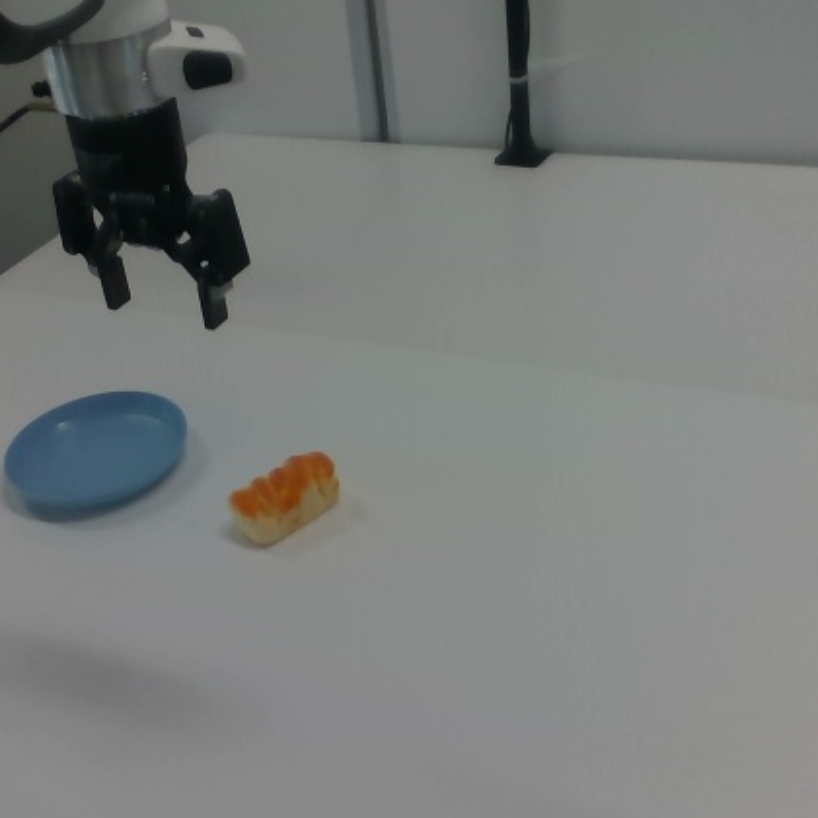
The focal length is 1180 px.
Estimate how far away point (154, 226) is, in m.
0.820
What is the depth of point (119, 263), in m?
0.897
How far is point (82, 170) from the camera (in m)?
0.803
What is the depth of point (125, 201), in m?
0.831
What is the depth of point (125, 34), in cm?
74.3
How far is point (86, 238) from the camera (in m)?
0.890
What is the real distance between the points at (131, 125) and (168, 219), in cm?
7.2
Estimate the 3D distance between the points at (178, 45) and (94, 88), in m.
0.060
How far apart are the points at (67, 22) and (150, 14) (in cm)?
7.4
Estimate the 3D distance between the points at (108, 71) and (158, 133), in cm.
5.7
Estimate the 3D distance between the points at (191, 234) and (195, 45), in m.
0.141
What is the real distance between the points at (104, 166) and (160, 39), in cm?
9.2
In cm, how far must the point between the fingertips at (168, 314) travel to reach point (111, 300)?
4.6
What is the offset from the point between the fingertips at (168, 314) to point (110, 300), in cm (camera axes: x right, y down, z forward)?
-4.5, -1.1, 0.8
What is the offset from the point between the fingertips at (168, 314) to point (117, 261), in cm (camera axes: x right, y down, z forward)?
-3.9, -4.0, 0.5
